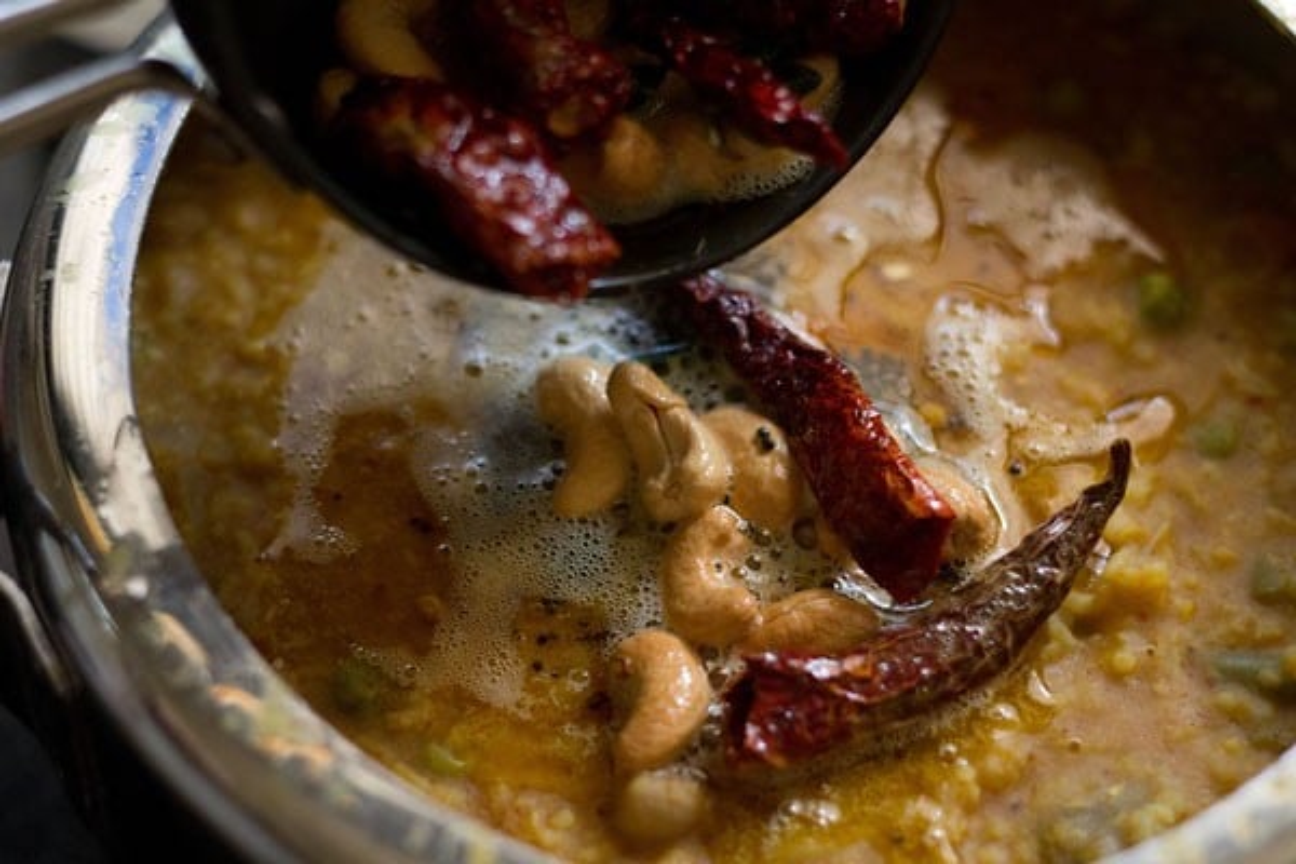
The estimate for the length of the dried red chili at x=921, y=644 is six centimetres.
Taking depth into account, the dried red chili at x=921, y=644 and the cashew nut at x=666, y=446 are four centimetres apart.
